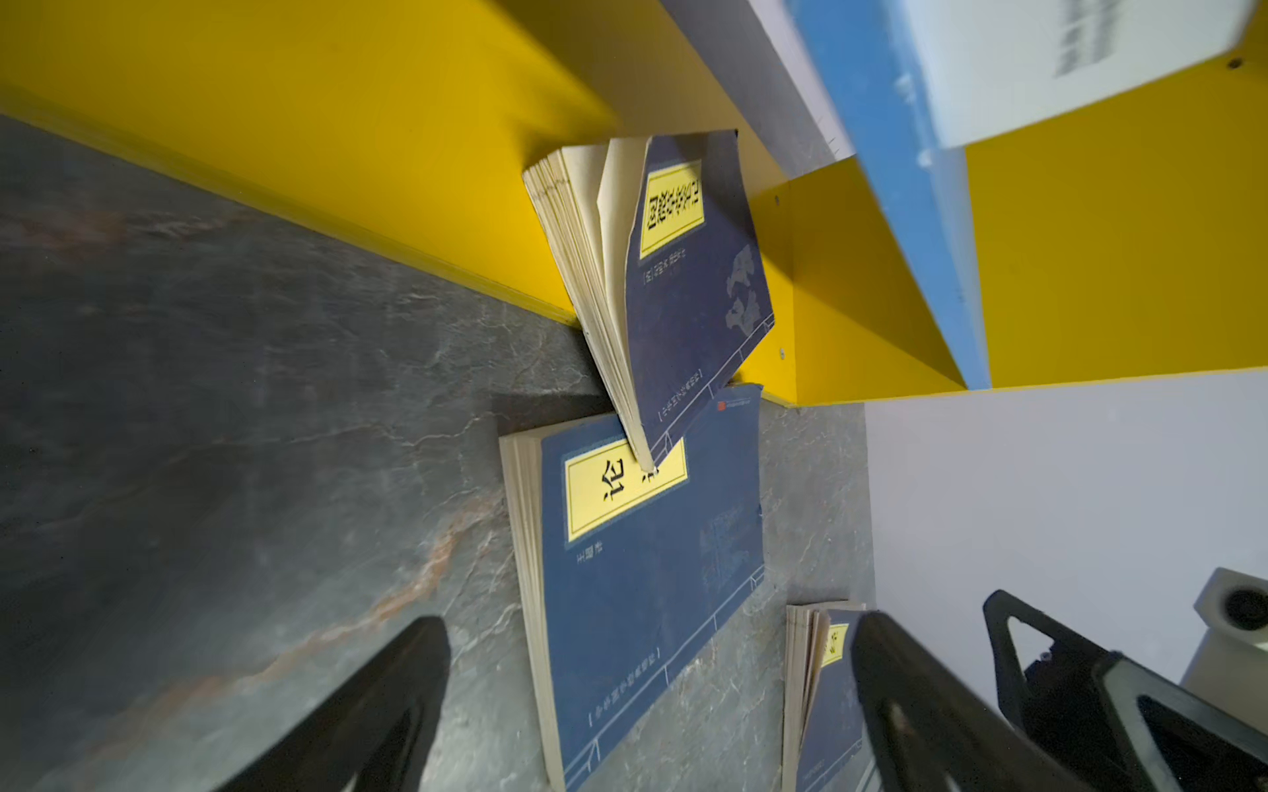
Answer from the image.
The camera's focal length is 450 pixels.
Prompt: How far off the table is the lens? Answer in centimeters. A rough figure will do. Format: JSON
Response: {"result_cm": 15}

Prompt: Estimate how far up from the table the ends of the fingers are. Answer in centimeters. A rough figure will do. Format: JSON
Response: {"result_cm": 9}

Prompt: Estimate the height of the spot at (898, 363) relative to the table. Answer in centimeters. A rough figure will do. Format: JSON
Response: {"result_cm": 9}

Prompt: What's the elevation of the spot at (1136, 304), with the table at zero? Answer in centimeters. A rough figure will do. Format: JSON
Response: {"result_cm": 22}

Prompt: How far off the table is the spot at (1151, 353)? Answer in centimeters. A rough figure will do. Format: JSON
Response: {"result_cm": 22}

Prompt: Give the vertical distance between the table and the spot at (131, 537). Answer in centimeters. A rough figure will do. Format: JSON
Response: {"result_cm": 0}

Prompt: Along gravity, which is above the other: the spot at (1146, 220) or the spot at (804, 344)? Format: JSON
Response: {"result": "spot at (1146, 220)"}

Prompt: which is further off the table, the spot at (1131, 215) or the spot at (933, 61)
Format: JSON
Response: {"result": "spot at (1131, 215)"}

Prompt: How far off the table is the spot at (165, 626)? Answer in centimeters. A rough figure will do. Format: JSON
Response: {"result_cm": 0}

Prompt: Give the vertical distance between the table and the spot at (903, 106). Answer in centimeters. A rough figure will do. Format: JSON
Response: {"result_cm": 14}

